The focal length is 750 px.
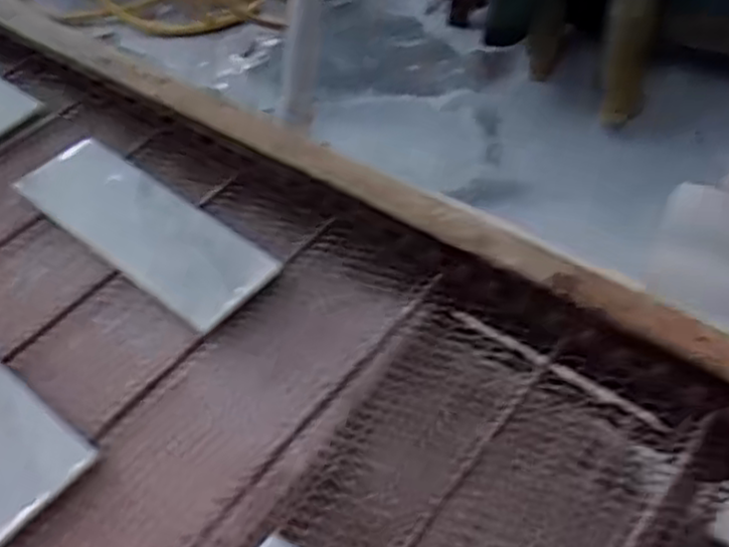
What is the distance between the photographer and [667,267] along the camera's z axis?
1604 millimetres

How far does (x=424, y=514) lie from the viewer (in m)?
0.59

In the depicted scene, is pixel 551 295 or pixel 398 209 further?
pixel 398 209

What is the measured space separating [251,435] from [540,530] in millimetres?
245

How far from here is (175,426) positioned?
0.64m

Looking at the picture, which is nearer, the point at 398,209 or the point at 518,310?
the point at 518,310

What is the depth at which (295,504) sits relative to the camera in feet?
1.95

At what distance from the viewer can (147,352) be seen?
0.69 meters

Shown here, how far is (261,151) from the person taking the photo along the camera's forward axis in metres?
0.93

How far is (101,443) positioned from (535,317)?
41.3 centimetres

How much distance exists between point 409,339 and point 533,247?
0.21 meters

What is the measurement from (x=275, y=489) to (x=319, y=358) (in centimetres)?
14.6

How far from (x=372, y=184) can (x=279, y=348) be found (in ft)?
0.85

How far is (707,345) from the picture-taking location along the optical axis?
711mm

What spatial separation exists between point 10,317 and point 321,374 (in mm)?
314

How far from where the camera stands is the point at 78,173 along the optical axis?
32.87 inches

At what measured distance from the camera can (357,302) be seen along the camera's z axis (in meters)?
0.75

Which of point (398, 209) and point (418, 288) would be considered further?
point (398, 209)

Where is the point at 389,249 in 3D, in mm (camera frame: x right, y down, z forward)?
(22, -24, 777)

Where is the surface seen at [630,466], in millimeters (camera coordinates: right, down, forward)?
(212, 156, 628)

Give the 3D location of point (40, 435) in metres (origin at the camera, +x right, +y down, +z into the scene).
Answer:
(-0.270, 0.135, 0.599)
